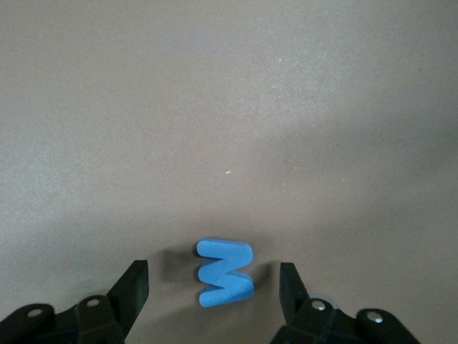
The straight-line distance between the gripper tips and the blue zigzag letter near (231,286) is 13 millimetres.
